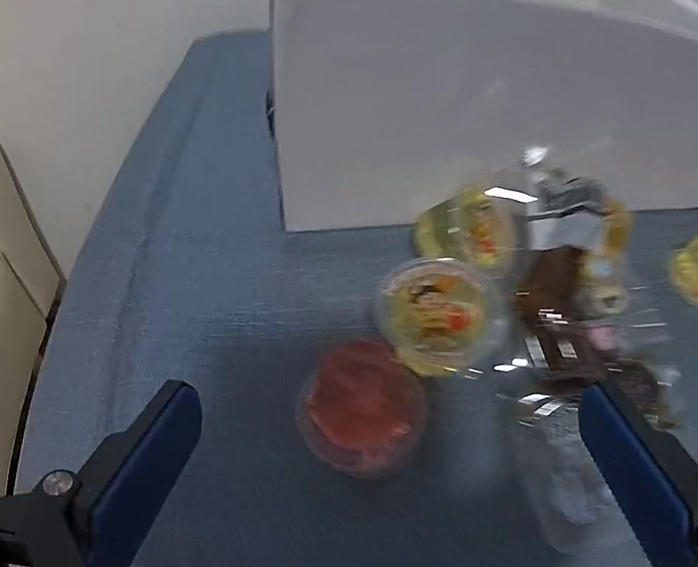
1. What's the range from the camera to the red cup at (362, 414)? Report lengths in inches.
Its depth is about 5.5 inches.
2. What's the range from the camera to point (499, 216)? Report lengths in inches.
Its depth is about 7.4 inches.
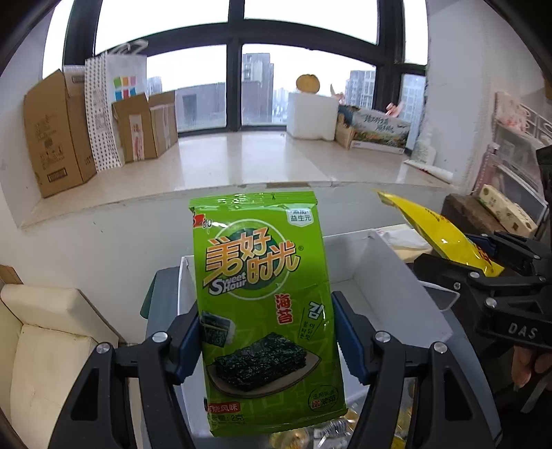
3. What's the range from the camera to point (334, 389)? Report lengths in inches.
Its depth is about 3.4 inches.
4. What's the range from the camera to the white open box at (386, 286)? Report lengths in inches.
Its depth is about 11.4 inches.
